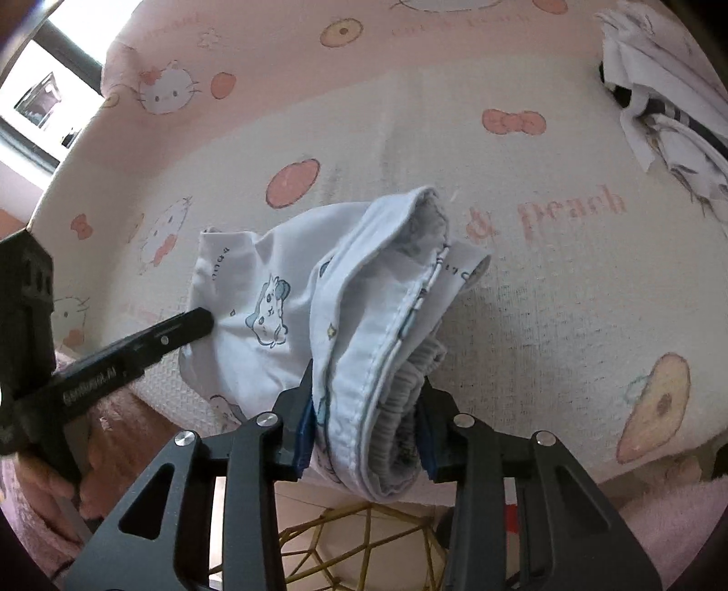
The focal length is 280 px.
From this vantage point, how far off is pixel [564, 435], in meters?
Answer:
~0.095 meters
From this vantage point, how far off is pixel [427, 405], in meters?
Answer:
~0.082 meters
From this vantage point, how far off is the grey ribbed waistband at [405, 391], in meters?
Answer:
~0.078 meters
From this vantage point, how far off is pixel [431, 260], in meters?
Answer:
~0.083 meters
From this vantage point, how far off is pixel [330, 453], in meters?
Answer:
~0.076 meters
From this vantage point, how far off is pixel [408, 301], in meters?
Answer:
~0.079 meters
